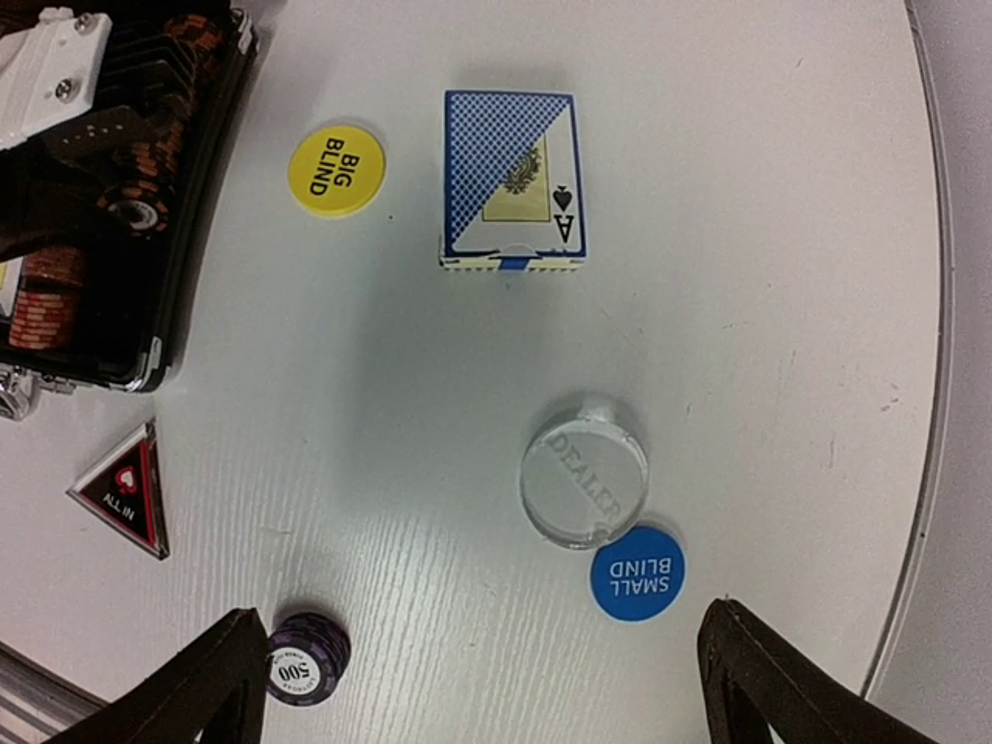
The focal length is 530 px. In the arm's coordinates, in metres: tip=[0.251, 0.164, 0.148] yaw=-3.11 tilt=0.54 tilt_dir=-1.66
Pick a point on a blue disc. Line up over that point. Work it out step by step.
Blue disc: pixel (639, 572)
Going straight down, the gripper lands at: (459, 508)
Gap right in the picture ≈ 0.088 m
Gap up in the picture ≈ -0.037 m
Picture right, in the arm's axes = (cos(yaw), sin(yaw)) = (cos(-3.11), sin(-3.11)) = (-1.000, -0.032)
Picture up, in the arm's axes = (-sin(yaw), cos(yaw)) = (0.032, -1.000)
Move = gap right · picture right + gap up · picture up = 0.088 · (-1.000, -0.032) + (-0.037) · (0.032, -1.000) = (-0.089, 0.034) m
New position = tip + move = (0.251, 0.164) + (-0.089, 0.034) = (0.162, 0.198) m
Length of the move = √((-0.089)² + 0.034²) = 0.095 m
Lined up before the move (within 0.02 m)? 0.095 ≥ 0.02, so no
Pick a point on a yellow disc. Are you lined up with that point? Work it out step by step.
Yellow disc: pixel (338, 163)
Going straight down, the gripper lands at: (459, 508)
Gap right in the picture ≈ -0.060 m
Gap up in the picture ≈ 0.171 m
Picture right, in the arm's axes = (cos(yaw), sin(yaw)) = (cos(-3.11), sin(-3.11)) = (-1.000, -0.032)
Picture up, in the arm's axes = (-sin(yaw), cos(yaw)) = (0.032, -1.000)
Move = gap right · picture right + gap up · picture up = -0.060 · (-1.000, -0.032) + 0.171 · (0.032, -1.000) = (0.065, -0.169) m
New position = tip + move = (0.251, 0.164) + (0.065, -0.169) = (0.316, -0.005) m
Length of the move = √(0.065² + (-0.169)²) = 0.181 m
Lined up (within 0.02 m)? 0.181 ≥ 0.02, so no
